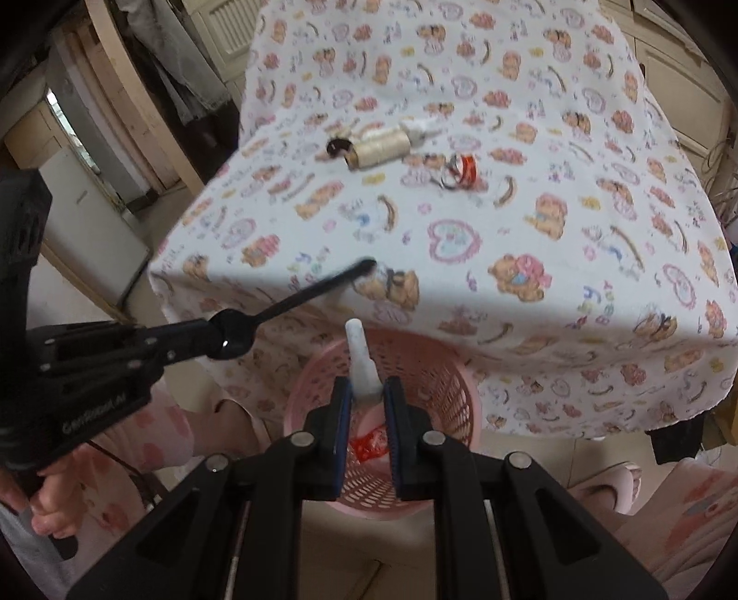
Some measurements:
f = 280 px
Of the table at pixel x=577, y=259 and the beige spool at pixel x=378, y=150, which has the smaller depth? The table.
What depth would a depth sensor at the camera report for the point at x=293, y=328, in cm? Approx. 40.1 centimetres.
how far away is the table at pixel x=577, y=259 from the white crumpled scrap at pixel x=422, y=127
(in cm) Approx. 17.4 centimetres.
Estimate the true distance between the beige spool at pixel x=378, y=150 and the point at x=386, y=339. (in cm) Approx. 24.5 centimetres.
